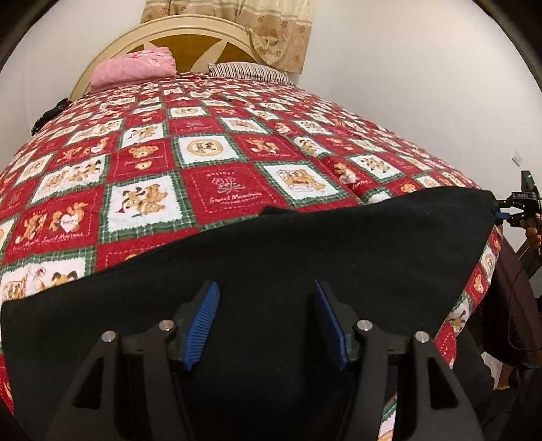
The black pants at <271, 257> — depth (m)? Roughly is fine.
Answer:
Approximately 0.14m.
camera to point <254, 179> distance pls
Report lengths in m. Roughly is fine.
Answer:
I'd estimate 0.23m.
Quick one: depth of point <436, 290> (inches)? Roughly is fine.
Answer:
Somewhere near 5in.
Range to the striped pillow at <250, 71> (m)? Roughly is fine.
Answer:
The striped pillow at <250, 71> sits about 1.17m away.
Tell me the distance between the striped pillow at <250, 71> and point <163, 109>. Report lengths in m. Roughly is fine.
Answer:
Around 1.19m, point to point.
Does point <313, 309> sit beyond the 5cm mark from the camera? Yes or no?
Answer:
yes
